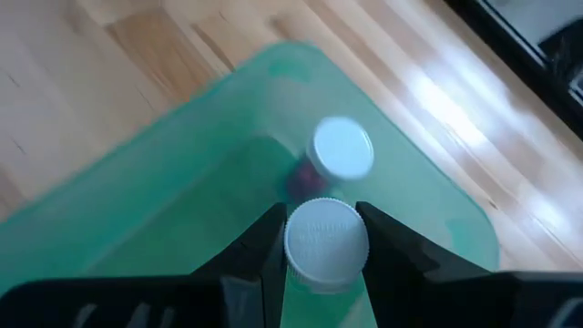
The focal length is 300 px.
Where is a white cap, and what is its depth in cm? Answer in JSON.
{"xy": [327, 229], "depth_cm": 8.9}
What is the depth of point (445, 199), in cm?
20.2
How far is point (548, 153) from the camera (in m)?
0.250
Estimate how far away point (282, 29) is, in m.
0.210
